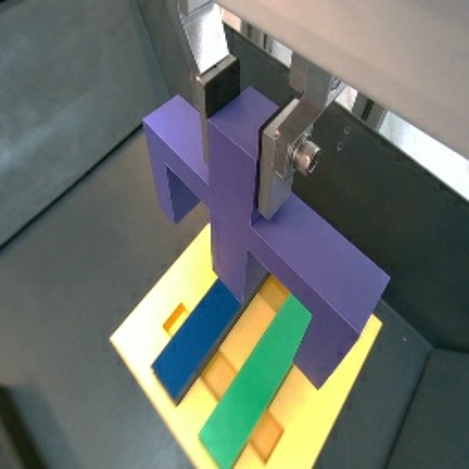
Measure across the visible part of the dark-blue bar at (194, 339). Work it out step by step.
Actual size ≈ 4.0 cm
Edge pixels: (180, 329), (212, 352)
Apparent size = √((212 - 180)² + (352 - 329)²) = 39 px
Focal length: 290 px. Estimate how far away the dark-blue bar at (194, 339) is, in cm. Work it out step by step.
Depth = focal length · actual size / apparent size = 290 · 4.0 / 39 = 29.7 cm
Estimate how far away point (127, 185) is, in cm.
48.2
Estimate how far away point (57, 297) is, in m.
0.404
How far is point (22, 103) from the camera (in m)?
0.434
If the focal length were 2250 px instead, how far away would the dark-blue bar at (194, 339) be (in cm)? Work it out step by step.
Depth = focal length · actual size / apparent size = 2250 · 4.0 / 39 = 230.8 cm
